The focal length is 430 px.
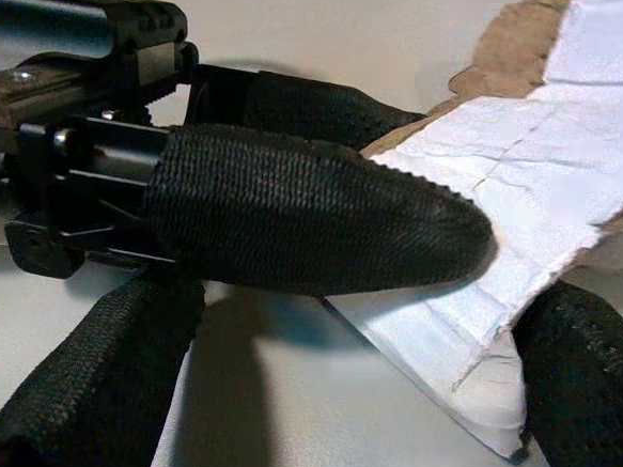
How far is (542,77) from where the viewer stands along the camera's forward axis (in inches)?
4.58

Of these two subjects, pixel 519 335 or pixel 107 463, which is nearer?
pixel 107 463

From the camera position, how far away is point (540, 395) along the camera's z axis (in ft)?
0.25

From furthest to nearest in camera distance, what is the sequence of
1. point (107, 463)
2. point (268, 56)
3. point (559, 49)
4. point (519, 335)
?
point (268, 56), point (559, 49), point (519, 335), point (107, 463)

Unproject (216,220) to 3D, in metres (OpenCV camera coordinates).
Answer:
(-0.015, -0.002, 0.068)

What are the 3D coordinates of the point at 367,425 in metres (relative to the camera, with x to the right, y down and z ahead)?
(0.011, 0.039, 0.087)

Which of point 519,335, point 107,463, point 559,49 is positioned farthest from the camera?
point 559,49

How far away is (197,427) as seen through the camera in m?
0.09

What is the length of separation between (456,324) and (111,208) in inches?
2.44

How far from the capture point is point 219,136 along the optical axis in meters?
0.07

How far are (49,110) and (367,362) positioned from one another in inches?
3.11

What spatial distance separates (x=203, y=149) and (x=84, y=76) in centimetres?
3.8

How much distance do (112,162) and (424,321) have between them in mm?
60

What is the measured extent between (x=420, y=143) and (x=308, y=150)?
5.1 centimetres

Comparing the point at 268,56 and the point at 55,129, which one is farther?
the point at 268,56

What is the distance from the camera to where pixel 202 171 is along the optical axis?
6.7cm

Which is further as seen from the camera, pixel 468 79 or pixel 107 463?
pixel 468 79

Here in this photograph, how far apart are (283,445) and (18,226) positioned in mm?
66

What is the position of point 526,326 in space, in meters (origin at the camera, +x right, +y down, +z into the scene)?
(0.041, 0.018, 0.081)

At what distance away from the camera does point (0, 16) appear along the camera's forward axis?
8.1 cm

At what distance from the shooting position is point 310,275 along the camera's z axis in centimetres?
7.4

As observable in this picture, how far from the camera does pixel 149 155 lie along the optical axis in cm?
6.8

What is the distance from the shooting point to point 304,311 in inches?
4.12
